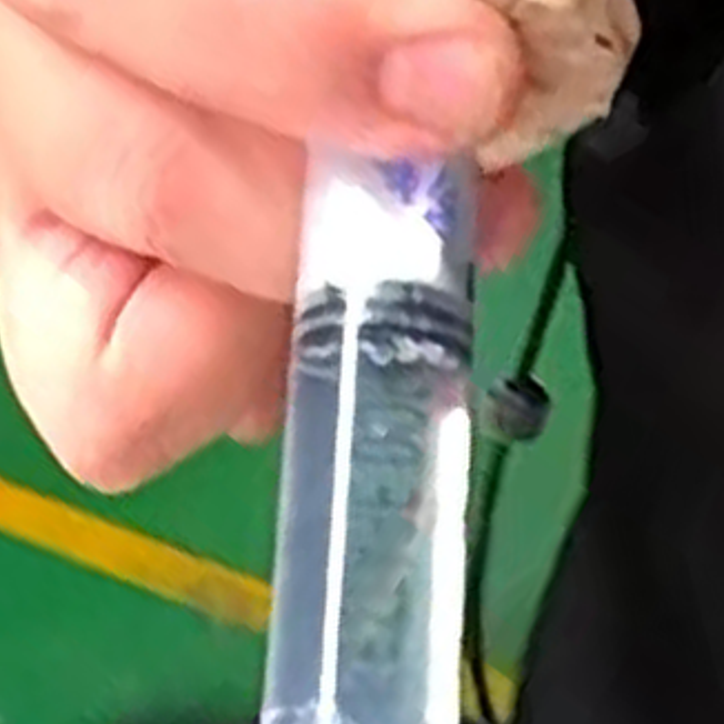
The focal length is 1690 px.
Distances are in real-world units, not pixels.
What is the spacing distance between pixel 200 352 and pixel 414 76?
52 millimetres

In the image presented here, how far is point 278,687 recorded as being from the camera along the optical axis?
146 mm

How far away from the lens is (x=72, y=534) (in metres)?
1.841

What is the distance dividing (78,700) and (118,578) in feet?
0.483

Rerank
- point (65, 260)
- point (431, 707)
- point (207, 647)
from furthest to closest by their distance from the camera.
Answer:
point (207, 647), point (65, 260), point (431, 707)

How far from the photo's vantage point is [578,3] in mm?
145

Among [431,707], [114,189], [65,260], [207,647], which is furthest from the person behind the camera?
[207,647]

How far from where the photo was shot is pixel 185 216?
0.166 metres

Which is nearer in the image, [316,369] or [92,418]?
[316,369]

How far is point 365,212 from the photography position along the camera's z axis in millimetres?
158

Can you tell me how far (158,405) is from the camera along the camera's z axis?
0.608 feet

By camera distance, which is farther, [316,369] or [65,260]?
[65,260]

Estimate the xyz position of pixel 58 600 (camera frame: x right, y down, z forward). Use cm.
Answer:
(-32.0, 25.2, 177.8)

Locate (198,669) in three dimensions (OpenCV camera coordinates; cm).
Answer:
(-16.5, 30.9, 170.5)

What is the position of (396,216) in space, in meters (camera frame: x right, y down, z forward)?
(0.003, -0.014, 0.158)

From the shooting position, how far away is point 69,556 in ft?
5.970

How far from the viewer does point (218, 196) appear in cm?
16.5

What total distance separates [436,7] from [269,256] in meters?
0.036

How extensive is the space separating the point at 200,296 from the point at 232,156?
0.090 feet

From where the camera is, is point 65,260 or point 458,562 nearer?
point 458,562

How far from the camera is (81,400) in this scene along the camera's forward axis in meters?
0.183

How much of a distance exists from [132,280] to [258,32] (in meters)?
0.055
